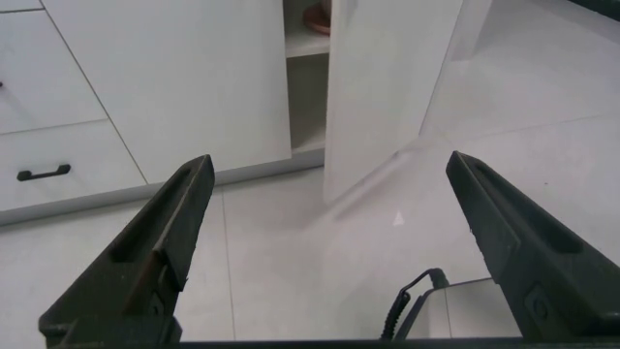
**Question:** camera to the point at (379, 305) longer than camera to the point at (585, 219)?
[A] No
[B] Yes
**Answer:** [A]

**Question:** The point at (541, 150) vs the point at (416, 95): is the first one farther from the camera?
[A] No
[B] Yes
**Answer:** [B]

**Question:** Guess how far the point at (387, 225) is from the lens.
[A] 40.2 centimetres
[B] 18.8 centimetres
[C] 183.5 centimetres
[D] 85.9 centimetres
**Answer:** [D]

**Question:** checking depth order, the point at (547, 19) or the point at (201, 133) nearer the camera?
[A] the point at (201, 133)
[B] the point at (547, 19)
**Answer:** [A]

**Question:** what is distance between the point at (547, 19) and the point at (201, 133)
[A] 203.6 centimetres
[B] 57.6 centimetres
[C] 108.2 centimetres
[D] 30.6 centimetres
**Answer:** [A]

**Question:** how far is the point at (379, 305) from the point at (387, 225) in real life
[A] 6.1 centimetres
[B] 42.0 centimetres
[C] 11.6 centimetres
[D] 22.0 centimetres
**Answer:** [D]

